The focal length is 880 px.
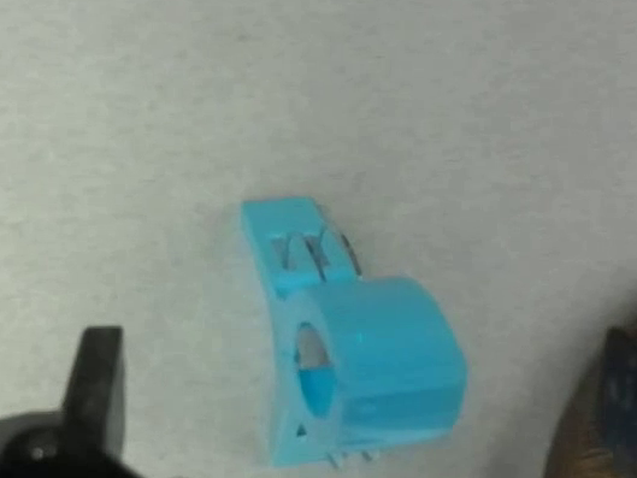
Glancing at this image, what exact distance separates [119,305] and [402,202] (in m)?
0.092

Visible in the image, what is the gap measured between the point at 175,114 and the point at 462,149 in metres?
0.089

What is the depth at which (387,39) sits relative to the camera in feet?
0.908

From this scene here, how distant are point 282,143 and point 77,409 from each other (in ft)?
0.518

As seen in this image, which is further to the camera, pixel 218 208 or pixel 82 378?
pixel 218 208

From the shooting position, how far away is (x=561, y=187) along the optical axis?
0.948 ft

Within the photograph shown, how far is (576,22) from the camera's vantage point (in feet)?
0.951

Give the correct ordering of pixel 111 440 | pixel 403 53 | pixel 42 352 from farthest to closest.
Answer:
pixel 403 53 > pixel 42 352 > pixel 111 440

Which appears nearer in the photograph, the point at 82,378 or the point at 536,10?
the point at 82,378

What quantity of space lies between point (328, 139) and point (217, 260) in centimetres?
5.0

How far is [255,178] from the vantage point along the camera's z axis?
0.880 feet

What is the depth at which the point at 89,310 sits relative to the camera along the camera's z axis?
0.843 feet

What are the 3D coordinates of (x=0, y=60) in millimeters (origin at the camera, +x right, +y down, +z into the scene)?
(-94, -53, 251)

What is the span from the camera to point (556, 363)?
28.8 cm

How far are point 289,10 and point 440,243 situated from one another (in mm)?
85

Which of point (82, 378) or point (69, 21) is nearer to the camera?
point (82, 378)

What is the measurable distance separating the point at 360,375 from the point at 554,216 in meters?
0.150

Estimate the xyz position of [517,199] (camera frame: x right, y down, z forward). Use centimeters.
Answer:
(6.0, -1.2, 28.6)

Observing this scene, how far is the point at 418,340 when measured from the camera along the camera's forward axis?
16.3 centimetres

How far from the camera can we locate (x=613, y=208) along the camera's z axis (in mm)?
293

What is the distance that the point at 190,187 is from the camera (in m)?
0.264

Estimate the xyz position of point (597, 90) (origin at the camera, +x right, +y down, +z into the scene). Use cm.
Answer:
(8.5, -4.6, 29.2)

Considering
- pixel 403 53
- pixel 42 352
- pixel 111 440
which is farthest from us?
pixel 403 53
